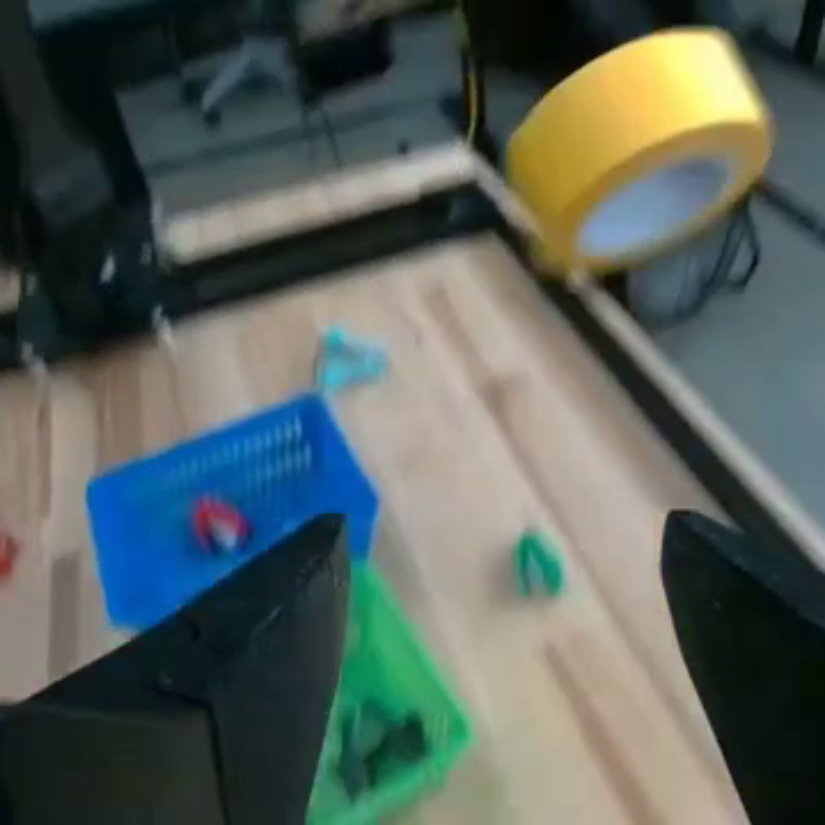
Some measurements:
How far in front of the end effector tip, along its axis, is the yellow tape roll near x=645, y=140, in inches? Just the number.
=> 3.0
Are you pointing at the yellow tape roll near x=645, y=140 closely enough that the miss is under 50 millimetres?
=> no
